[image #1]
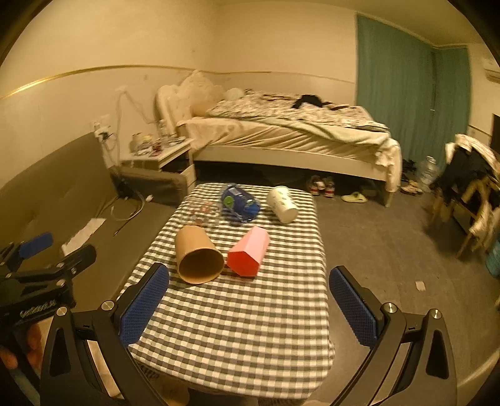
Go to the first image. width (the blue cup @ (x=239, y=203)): 114 mm
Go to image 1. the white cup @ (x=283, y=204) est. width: 61 mm
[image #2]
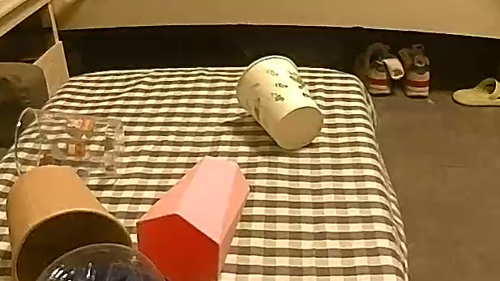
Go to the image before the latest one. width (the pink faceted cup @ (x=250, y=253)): 58 mm
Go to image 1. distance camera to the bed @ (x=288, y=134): 1385 mm
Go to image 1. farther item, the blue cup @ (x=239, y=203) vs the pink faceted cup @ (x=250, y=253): the blue cup
